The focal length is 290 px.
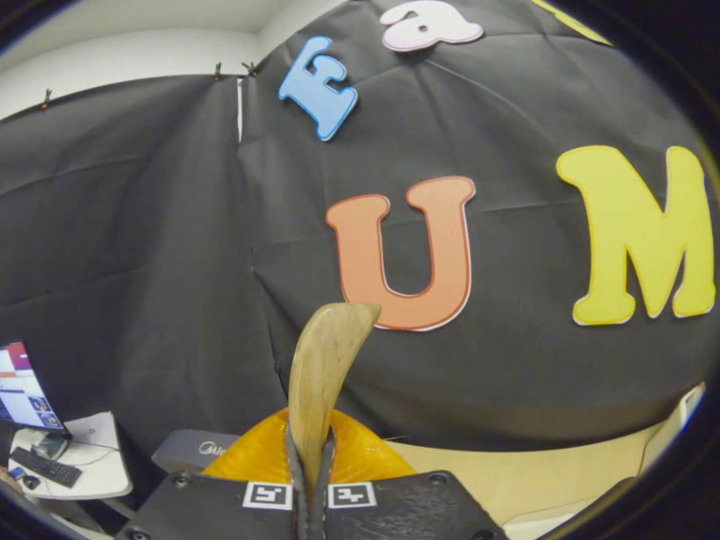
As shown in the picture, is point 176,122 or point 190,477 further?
point 176,122

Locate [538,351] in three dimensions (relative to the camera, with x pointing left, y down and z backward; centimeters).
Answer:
(-31.0, 13.9, -40.3)

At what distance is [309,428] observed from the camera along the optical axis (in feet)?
0.300

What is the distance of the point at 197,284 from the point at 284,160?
47.1 cm

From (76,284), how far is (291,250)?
30.70 inches

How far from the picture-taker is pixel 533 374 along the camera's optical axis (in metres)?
0.409

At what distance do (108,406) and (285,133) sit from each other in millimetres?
1158

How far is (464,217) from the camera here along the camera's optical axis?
0.461 metres

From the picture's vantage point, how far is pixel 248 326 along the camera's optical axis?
0.747 m

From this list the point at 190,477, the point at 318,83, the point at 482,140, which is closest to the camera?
the point at 190,477

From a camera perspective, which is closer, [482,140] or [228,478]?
[228,478]

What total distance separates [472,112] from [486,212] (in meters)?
0.202

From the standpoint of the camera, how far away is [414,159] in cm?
49.2

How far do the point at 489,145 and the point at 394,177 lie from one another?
0.196 meters

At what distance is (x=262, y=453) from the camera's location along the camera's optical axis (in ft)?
0.264

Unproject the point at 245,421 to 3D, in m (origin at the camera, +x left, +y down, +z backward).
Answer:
(0.336, 0.525, -0.723)

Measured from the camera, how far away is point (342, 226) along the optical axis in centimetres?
61.1

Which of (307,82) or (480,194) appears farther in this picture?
(307,82)

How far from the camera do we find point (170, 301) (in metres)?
0.760

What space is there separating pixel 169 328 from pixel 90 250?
42.9 cm

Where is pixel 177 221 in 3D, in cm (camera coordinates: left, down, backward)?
(53.1, -18.3, -73.2)

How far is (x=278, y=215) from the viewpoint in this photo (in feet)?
2.414

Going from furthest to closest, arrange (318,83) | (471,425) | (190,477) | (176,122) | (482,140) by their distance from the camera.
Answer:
(176,122) > (318,83) > (471,425) > (482,140) > (190,477)
